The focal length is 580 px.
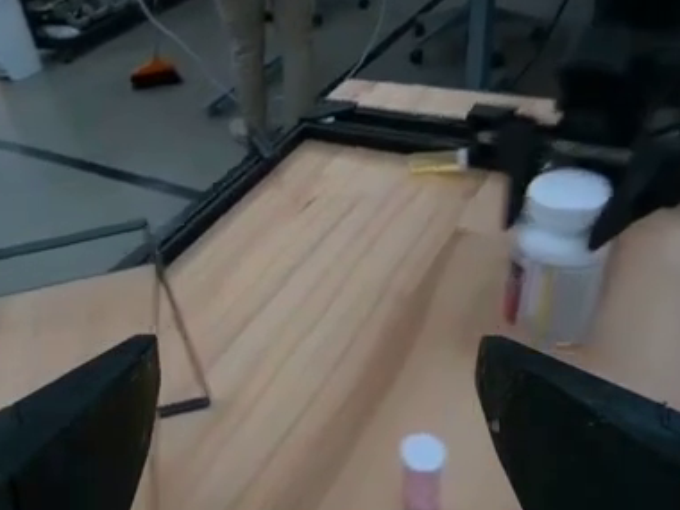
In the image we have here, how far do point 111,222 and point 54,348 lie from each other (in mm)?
2009

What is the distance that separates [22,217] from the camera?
2258mm

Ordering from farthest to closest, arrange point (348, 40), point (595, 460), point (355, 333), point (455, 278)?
point (348, 40)
point (455, 278)
point (355, 333)
point (595, 460)

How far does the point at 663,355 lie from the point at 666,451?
0.454m

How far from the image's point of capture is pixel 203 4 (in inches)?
165.93

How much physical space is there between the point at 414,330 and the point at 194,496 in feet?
0.738

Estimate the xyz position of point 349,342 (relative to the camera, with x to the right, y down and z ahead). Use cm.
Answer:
(0.7, 7.5, 49.9)

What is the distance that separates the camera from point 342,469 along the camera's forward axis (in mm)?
408

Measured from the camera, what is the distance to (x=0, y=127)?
297.6cm

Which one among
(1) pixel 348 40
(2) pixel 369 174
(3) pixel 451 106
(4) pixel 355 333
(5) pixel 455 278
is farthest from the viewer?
(1) pixel 348 40

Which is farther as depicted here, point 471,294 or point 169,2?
point 169,2

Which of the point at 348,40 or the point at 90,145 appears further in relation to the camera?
the point at 348,40

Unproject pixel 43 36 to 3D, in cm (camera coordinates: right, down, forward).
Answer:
(-189.0, -139.6, 351.4)

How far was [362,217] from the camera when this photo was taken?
2.093ft

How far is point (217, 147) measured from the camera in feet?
8.467

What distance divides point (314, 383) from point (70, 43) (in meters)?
3.862

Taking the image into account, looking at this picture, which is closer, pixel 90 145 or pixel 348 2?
pixel 90 145

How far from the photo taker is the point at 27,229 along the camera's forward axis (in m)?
2.182

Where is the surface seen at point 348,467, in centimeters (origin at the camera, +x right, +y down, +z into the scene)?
(0.5, 15.0, 40.8)

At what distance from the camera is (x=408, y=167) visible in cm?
70.8

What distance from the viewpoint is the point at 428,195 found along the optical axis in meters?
0.658

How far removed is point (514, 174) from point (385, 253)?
176 millimetres

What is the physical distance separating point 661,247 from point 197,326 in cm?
43.3
